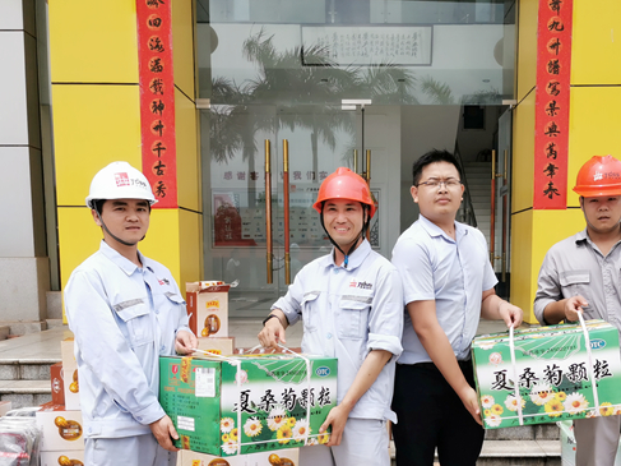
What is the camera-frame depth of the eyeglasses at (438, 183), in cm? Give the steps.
Edges: (416, 184), (461, 184)
Physical size parallel to the image plane ≈ 16.7 cm
Apparent size = 461 - 416 = 45 px
Focal length ≈ 790 px
Distance = focal length * physical size / apparent size = 790 * 16.7 / 45 = 293.2 cm
